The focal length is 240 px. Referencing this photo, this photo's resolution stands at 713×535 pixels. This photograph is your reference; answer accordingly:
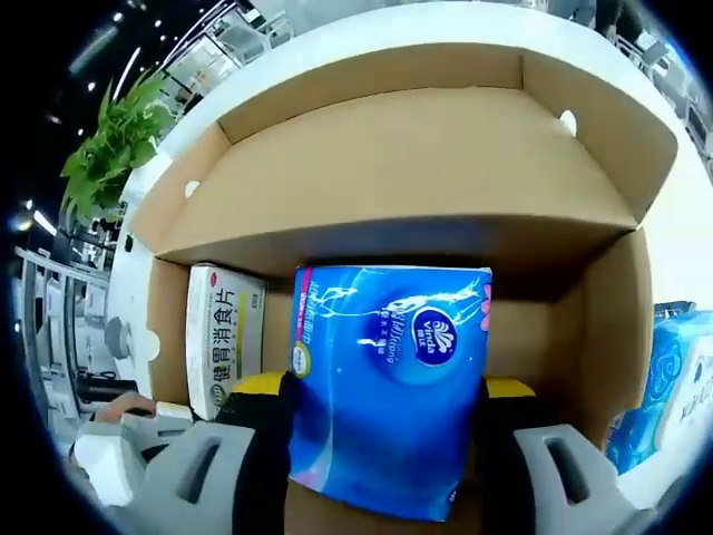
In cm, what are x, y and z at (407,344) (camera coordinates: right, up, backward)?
(1.4, -2.8, -8.6)

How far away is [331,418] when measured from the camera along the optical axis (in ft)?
0.30

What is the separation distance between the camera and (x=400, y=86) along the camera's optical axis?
14.2 cm

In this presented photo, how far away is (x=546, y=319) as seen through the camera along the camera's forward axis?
0.386 feet

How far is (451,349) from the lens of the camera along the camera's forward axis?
0.270 feet

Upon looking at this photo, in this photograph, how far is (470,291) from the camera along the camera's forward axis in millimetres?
86

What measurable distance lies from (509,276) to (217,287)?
7.64 inches

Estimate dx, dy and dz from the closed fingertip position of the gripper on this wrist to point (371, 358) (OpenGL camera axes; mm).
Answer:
(-11, 20, 37)

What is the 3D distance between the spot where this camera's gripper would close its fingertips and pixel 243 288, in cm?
12.5

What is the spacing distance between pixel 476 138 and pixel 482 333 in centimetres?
8.5

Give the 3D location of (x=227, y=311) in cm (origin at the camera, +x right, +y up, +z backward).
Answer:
(-10.6, -3.0, -14.9)

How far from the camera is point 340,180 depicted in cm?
9.3

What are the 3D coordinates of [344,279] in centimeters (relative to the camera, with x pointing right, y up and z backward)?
(-1.2, -0.3, -10.3)

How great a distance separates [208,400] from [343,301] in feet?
0.44

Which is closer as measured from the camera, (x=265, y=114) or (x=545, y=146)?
(x=545, y=146)

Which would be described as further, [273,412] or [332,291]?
[332,291]

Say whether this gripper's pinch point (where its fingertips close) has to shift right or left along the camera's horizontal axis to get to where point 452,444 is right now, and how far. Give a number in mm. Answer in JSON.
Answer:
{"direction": "right", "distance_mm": 23}

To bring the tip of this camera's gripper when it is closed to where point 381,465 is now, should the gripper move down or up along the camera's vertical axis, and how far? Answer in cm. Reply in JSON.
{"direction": "down", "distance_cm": 3.2}

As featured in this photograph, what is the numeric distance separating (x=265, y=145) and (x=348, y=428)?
19.7 centimetres

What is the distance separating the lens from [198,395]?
0.12m

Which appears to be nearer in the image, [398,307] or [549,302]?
[398,307]

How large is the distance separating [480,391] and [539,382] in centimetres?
7.1

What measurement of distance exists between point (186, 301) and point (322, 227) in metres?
0.17

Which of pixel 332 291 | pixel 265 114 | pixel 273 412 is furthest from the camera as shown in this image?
pixel 265 114

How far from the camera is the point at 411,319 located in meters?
0.09

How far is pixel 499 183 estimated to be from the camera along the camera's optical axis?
0.07m

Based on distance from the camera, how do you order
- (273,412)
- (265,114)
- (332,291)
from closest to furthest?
1. (273,412)
2. (332,291)
3. (265,114)
